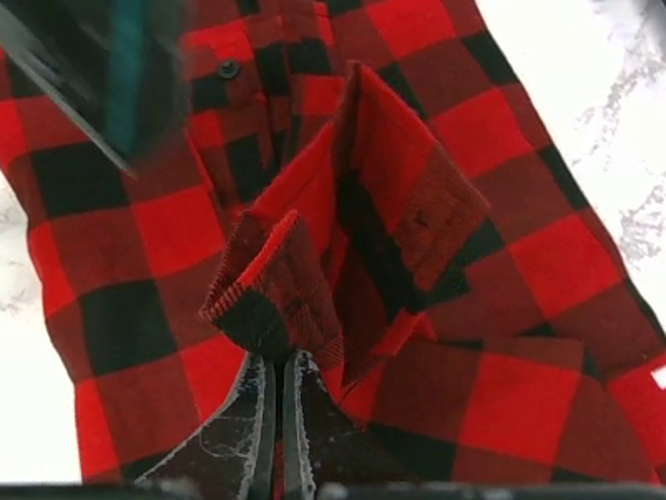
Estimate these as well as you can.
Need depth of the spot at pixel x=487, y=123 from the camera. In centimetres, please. Around 34 cm.
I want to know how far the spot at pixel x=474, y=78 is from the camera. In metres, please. 0.35 m, roughly.
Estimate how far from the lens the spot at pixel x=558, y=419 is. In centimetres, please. 27 cm or so.
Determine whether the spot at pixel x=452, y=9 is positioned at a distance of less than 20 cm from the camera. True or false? false
